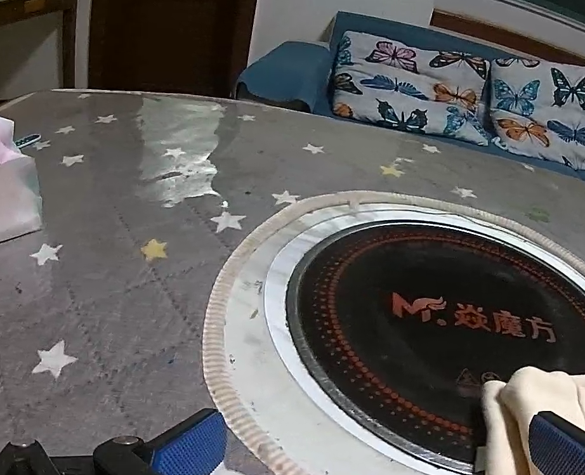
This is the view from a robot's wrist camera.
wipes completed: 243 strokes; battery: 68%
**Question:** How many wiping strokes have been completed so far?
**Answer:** So far, 243 strokes have been completed.

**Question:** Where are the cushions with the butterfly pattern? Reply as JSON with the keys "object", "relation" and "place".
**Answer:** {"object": "butterfly cushions", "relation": "on", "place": "blue sofa"}

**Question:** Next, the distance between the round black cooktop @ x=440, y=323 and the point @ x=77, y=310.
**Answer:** ~8.4 inches

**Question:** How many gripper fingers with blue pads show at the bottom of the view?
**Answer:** There are two gripper fingers with blue pads.

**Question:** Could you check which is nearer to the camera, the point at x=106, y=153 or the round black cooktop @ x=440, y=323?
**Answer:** the round black cooktop @ x=440, y=323

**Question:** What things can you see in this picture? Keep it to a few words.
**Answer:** Table with star-patterned cover, round black cooktop, butterfly cushions, blue sofa, cream cloth, gripper fingers

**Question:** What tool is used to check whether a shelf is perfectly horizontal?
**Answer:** A spirit level

